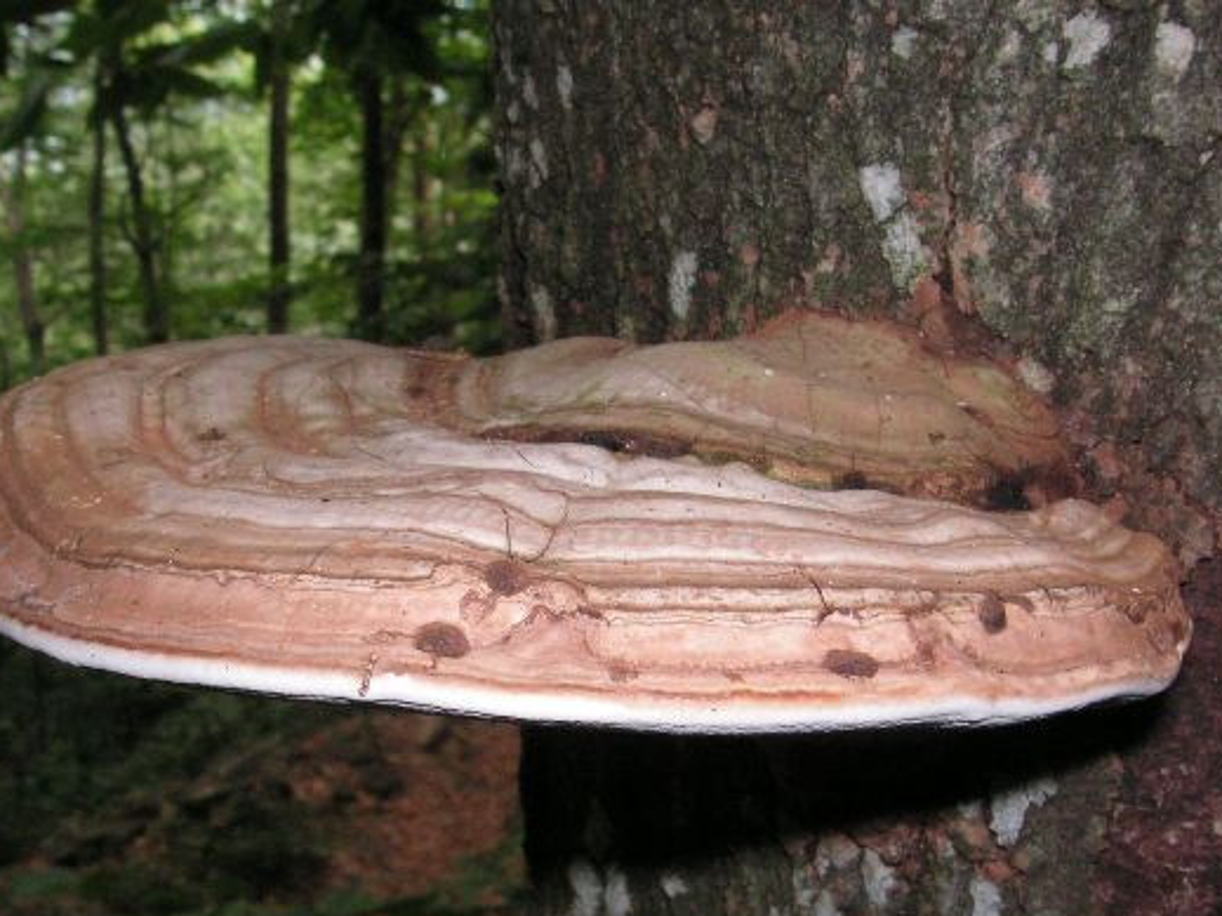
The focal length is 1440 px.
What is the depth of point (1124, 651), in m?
0.328
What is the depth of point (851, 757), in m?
0.375
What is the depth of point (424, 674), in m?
0.311
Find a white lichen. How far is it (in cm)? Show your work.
Position in the image: (895, 224)
Endpoints: (874, 166), (914, 281)
Size in the image = sqrt((914 - 874)^2 + (281 - 166)^2) = 122 px
Physical size ≈ 3.1 cm
Depth = focal length * physical size / size in the image = 1440 * 3.1 / 122 = 36.6 cm
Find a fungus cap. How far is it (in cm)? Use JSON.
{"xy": [549, 535], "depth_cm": 32.3}
